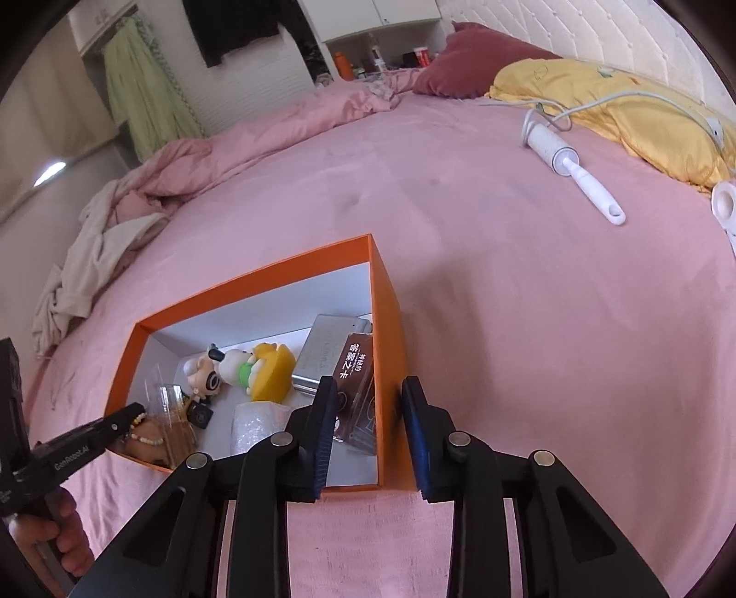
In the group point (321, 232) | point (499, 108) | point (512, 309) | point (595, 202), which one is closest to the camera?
point (512, 309)

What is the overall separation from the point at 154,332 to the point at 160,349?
19mm

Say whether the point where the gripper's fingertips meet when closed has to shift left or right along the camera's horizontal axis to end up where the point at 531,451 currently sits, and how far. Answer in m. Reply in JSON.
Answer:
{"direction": "right", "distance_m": 0.078}

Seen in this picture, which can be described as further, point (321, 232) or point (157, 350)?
point (321, 232)

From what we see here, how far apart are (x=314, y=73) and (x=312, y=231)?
1371mm

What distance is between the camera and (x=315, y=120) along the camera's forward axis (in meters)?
0.715

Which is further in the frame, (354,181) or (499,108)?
(499,108)

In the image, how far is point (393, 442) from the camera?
3.79 inches

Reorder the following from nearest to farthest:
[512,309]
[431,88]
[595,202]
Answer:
1. [512,309]
2. [595,202]
3. [431,88]

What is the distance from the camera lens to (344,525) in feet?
0.384

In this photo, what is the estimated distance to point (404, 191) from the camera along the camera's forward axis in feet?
1.022

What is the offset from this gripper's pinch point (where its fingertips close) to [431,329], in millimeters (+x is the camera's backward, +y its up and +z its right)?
(-46, 26, 40)

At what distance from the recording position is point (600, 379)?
0.113 metres

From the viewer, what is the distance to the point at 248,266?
0.320 meters

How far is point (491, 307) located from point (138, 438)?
0.273 meters

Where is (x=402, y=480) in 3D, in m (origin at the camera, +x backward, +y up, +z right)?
(-0.095, -0.065, 0.014)

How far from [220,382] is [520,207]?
1.005 ft

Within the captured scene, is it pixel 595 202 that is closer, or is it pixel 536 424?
pixel 536 424

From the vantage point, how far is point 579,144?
275 millimetres

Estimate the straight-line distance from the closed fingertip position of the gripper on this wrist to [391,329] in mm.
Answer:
33

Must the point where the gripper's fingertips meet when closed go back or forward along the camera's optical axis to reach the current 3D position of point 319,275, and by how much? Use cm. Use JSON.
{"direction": "forward", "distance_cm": 4.4}

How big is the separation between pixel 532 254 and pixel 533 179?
0.139 m

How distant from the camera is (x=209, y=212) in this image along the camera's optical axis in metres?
0.588

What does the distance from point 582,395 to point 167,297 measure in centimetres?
50.1

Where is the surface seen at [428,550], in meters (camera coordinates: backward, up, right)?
(-0.096, -0.112, 0.029)

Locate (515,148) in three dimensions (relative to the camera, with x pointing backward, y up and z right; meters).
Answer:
(-0.312, 0.233, 0.211)

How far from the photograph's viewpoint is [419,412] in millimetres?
90
